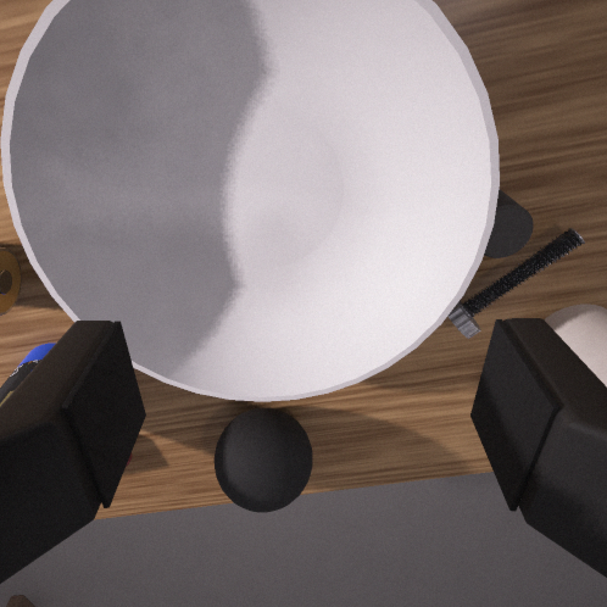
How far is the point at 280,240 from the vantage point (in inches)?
8.43

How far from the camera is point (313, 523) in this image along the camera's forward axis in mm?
1563

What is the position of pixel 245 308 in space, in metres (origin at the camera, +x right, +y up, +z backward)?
(-0.030, -0.003, -0.228)

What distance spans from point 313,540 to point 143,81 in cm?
172.7

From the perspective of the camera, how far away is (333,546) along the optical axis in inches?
64.53

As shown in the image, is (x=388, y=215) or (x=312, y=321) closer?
(x=388, y=215)

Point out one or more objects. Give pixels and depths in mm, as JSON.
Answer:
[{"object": "ball", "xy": [263, 460], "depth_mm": 233}, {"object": "cylinder", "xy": [508, 228], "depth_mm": 188}, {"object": "bowl", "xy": [251, 166], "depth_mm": 195}, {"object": "bolt", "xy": [516, 277], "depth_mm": 215}]

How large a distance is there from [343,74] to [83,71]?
0.095m

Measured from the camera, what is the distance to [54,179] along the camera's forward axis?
173 mm

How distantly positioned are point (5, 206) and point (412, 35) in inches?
7.54

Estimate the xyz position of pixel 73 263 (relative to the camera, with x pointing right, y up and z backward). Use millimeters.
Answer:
(-99, 17, -189)

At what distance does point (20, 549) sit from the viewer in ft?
0.210

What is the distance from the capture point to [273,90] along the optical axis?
0.179 meters

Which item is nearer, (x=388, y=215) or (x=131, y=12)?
(x=131, y=12)

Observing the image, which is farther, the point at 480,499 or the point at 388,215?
the point at 480,499

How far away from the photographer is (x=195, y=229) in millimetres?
210

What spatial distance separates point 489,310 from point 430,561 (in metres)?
1.779

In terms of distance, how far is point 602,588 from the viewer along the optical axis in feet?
5.919
